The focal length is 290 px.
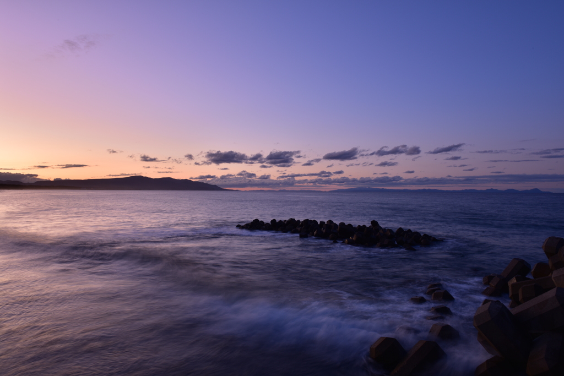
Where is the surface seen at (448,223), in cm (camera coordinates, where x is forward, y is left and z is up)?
(3088, -1785, -384)

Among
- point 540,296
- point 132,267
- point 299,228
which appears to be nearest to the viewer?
point 540,296

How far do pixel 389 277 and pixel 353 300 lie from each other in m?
2.96

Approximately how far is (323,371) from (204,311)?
3.90 metres

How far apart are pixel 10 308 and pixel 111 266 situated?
5.01 metres

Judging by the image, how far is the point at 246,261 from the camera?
44.1ft

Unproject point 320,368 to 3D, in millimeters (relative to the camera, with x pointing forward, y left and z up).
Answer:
(5277, -701, -3309)

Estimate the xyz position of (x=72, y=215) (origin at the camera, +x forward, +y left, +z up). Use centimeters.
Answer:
(3759, 2727, -359)

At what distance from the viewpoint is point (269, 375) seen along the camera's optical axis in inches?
198

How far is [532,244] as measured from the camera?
1892cm

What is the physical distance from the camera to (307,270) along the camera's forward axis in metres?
11.8

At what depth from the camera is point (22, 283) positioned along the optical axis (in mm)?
9523

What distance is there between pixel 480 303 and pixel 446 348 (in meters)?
3.26

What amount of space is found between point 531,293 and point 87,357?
8.88 metres

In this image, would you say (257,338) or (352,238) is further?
(352,238)

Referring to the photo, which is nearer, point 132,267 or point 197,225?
point 132,267

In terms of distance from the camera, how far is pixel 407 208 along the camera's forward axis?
5559cm

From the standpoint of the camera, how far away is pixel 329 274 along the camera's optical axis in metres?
11.1

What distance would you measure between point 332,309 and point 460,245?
1416 cm

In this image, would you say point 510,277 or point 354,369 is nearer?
point 354,369

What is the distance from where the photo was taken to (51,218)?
1303 inches

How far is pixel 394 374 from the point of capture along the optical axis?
4805 mm

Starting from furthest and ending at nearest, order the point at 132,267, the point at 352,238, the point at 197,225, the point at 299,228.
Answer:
the point at 197,225 → the point at 299,228 → the point at 352,238 → the point at 132,267
